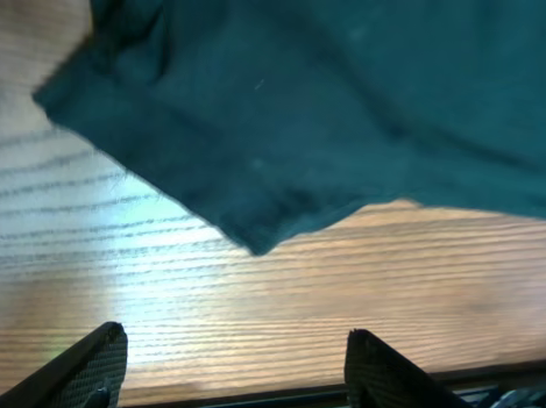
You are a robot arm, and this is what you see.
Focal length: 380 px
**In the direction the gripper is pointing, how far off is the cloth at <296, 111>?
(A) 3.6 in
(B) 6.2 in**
(A) 3.6 in

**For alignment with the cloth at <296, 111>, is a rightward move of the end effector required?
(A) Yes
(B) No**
(A) Yes

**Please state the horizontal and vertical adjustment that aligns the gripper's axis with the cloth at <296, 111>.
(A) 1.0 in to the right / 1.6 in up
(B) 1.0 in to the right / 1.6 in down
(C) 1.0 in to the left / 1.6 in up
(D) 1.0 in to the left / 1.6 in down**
(A) 1.0 in to the right / 1.6 in up

